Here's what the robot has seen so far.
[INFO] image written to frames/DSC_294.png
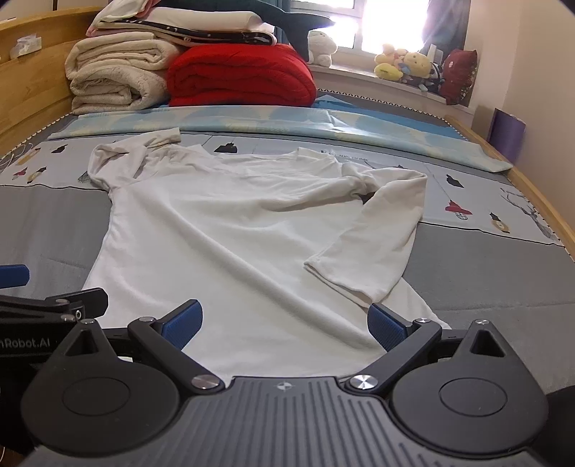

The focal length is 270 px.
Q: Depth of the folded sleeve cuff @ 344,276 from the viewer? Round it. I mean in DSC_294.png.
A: Looks like 13in.
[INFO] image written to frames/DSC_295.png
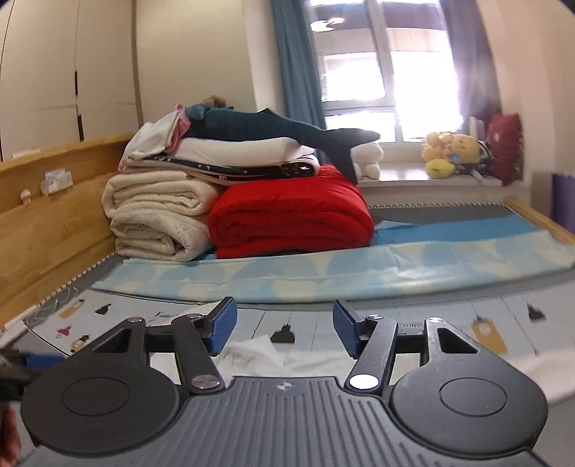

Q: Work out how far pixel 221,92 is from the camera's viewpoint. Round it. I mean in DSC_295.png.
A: 51in or so.
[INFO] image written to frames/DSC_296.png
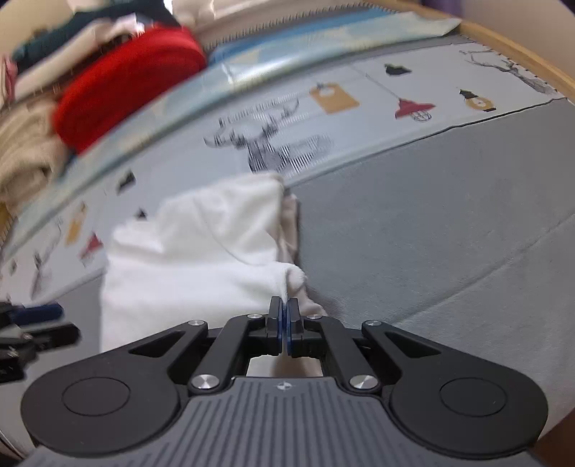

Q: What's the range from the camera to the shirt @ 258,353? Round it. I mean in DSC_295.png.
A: I'd estimate 21in.
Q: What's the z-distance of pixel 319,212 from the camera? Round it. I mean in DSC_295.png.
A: It's about 34in away.
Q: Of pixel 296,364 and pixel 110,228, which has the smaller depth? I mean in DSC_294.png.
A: Pixel 296,364, it seems.
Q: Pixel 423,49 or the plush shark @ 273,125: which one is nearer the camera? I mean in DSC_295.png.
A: The plush shark @ 273,125, by the look of it.
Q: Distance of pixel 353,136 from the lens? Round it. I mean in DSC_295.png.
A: About 36in from the camera.
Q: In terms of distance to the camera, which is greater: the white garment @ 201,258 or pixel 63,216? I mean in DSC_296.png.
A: I think pixel 63,216.
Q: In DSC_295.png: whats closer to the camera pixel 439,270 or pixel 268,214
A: Pixel 439,270 is nearer.
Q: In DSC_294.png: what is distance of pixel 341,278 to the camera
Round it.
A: Its depth is about 13in.
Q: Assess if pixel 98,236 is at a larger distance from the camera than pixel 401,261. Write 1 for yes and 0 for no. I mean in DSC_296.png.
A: 1
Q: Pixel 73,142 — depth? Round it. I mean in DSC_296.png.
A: Estimated at 28in.
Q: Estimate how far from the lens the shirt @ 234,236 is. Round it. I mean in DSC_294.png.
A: Depth: 15in.
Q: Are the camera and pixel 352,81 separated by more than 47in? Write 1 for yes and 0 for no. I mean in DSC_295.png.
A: 1
